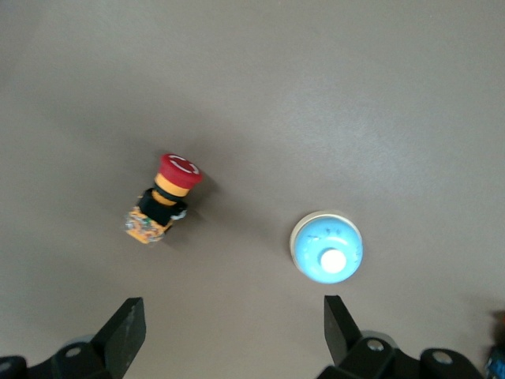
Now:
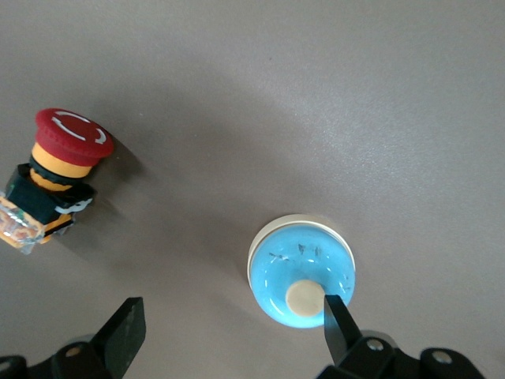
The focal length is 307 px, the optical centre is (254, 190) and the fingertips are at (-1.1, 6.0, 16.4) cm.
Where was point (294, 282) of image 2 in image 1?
[324, 252]
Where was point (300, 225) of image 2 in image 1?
[324, 217]
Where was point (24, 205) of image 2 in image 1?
[152, 215]
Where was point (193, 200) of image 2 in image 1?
[253, 207]
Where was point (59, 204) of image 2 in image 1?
[172, 213]
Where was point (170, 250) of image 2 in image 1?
[239, 242]
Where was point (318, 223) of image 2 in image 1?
[336, 215]
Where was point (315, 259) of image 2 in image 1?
[336, 237]
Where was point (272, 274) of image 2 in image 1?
[310, 248]
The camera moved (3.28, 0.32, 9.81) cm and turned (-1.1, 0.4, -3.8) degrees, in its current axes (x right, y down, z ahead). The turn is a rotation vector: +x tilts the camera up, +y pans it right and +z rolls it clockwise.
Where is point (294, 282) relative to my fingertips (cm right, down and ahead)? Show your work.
In image 1: (324, 252)
Lens distortion: small
Corrected for the turn = (324, 252) rotated by (1.1, -0.4, 3.8) degrees = (317, 250)
Disparity in y = 250 - 282 = -32 px
Pixels from centre = 250 - 190 = 60 px
Depth = (focal length · move down - pixels from centre · move ahead) / disparity = (307 · 0.32 - 60 · 9.81) / (-32) = (98.24 - 588.6) / (-32) = -490.36 / (-32) = 15.3 cm
Right of the camera = (x - centre x) · depth / focal length = (294 - 254) · 15.3 / 307 = 2.0 cm
Down from the camera = (y - centre y) · depth / focal length = (282 - 190) · 15.3 / 307 = 4.6 cm
From the fingertips = (right, down, depth) - fingertips = (2.0, 4.6, 15.3) - (-1.1, 6.0, 16.4) = (3.1, -1.4, -1.1) cm
Between the fingers? maybe
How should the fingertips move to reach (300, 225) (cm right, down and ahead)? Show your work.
In image 1: (324, 217)
Lens distortion: small
Corrected for the turn = (324, 217) rotated by (1.1, -0.4, 3.8) degrees = (320, 216)
Disparity in x = 320 - 300 = 20 px
Pixels from centre = 320 - 254 = 66 px
Depth = (focal length · move right - pixels from centre · move ahead) / disparity = (307 · 3.28 - 66 · 9.81) / 20 = (1006.96 - 647.46) / 20 = 359.5 / 20 = 18.0 cm
Right of the camera = (x - centre x) · depth / focal length = (300 - 254) · 18.0 / 307 = 2.7 cm
Down from the camera = (y - centre y) · depth / focal length = (225 - 190) · 18.0 / 307 = 2.1 cm
From the fingertips = (right, down, depth) - fingertips = (2.7, 2.1, 18.0) - (-1.1, 6.0, 16.4) = (3.8, -3.9, 1.6) cm
Between the fingers? no
